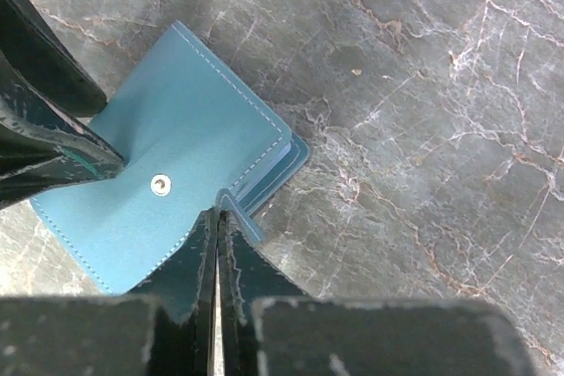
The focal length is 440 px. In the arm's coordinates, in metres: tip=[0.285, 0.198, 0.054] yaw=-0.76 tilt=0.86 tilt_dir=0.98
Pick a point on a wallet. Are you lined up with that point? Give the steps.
Wallet: at (208, 148)
Going straight down, the gripper lands at: (239, 203)
Error right in the image ≈ -0.008 m
Error up in the image ≈ 0.026 m
Image right, in the arm's axes = (cos(yaw), sin(yaw)) = (cos(-0.76), sin(-0.76)) = (0.725, -0.689)
Image up, in the arm's axes = (-sin(yaw), cos(yaw)) = (0.689, 0.725)
Move = error right * image right + error up * image up = -0.008 * (0.725, -0.689) + 0.026 * (0.689, 0.725) = (0.012, 0.024) m
New position = tip + move = (0.285, 0.198) + (0.012, 0.024) = (0.297, 0.222) m
Distance to move = sqrt(0.012^2 + 0.024^2) = 0.027 m
Lined up (within 0.02 m)? 0.027 >= 0.02, so no
